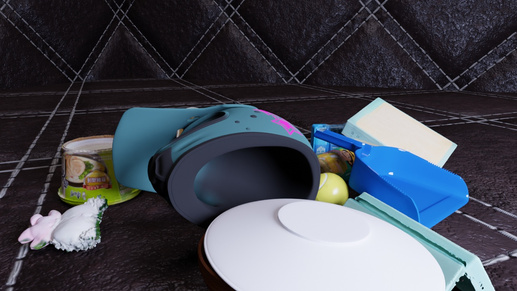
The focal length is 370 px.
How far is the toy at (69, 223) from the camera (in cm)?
51.0
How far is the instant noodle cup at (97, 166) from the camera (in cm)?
66.7
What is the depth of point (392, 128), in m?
0.74
